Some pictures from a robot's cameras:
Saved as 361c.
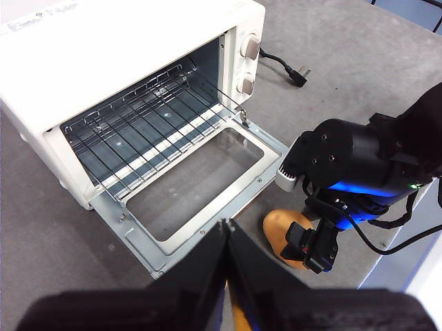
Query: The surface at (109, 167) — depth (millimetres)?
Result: Roughly 495 millimetres.
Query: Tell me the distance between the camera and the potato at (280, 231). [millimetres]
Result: Roughly 434 millimetres.
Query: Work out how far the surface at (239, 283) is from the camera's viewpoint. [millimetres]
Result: Roughly 89 millimetres.
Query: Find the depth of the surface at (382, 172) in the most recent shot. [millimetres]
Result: Roughly 274 millimetres.
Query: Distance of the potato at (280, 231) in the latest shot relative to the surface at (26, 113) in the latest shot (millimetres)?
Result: Roughly 335 millimetres.
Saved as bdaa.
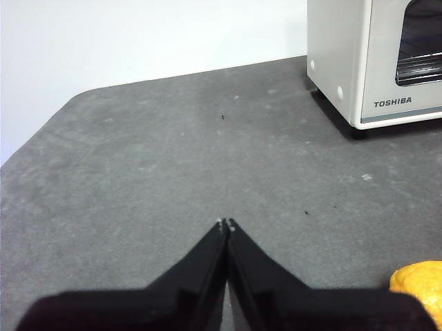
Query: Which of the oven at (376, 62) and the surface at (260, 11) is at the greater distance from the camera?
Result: The surface at (260, 11).
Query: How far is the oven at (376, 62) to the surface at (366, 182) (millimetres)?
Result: Roughly 125 millimetres.
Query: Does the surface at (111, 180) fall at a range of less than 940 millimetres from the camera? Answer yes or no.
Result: Yes.
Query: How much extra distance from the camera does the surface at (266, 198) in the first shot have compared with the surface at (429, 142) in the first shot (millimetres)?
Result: Roughly 274 millimetres.
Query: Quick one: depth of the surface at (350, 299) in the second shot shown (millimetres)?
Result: Roughly 54 millimetres.
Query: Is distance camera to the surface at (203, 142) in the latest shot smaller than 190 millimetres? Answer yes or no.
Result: No.
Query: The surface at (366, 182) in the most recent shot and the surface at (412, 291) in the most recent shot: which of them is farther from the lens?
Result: The surface at (366, 182) in the most recent shot.
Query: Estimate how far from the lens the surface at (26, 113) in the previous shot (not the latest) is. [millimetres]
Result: Roughly 329 millimetres.
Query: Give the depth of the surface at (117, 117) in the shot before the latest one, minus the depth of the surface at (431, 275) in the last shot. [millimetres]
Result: 375 millimetres.
